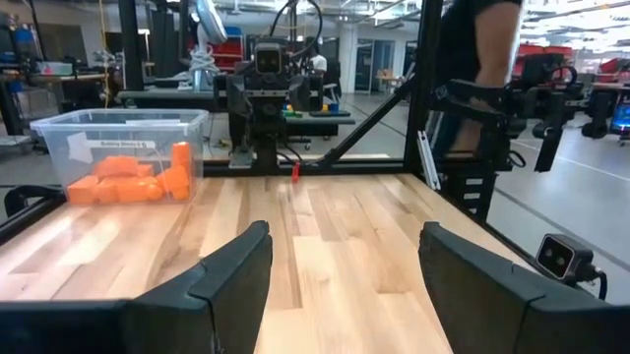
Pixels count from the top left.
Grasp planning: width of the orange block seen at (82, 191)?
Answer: 46 millimetres
